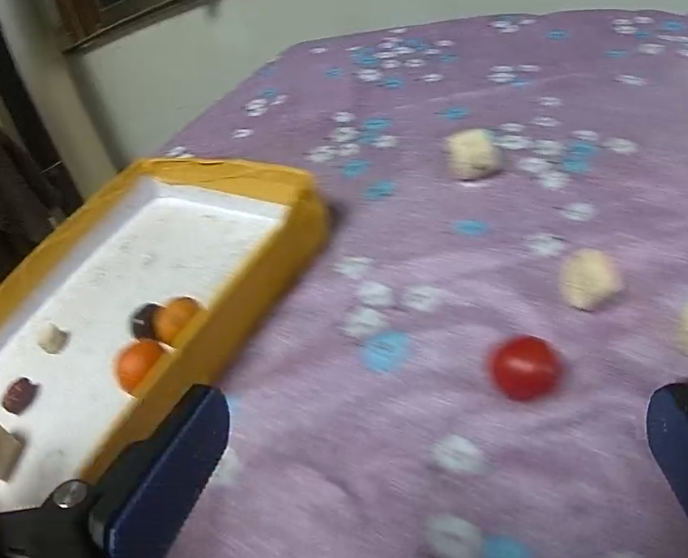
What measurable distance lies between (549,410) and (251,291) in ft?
0.550

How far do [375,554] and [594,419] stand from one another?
106 mm

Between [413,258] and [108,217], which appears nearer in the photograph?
[413,258]

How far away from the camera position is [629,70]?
394mm

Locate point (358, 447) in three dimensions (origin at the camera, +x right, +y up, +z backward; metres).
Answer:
(0.005, -0.075, -0.213)

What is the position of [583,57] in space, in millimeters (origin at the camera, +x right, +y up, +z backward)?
(245, 233, -442)

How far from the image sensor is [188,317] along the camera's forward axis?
0.922 ft

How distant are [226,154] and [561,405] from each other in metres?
0.412

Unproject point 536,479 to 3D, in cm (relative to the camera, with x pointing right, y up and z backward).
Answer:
(7.2, -8.0, -17.5)

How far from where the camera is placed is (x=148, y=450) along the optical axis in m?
0.085

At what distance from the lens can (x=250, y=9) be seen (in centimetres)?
135.9

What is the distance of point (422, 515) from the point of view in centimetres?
18.1

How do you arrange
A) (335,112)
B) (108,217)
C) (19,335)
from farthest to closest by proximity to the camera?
1. (335,112)
2. (108,217)
3. (19,335)

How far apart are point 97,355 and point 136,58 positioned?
5.593 ft

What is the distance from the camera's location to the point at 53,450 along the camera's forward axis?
26.0cm

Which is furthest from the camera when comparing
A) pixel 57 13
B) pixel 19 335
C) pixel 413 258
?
pixel 57 13

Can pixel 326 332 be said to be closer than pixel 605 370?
No

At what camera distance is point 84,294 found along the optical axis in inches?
14.52

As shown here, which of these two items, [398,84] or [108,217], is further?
[398,84]

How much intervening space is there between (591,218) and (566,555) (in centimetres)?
19.7

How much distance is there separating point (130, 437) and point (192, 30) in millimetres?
1602

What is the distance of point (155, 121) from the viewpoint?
1834 millimetres

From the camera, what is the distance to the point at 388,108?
1.527 ft
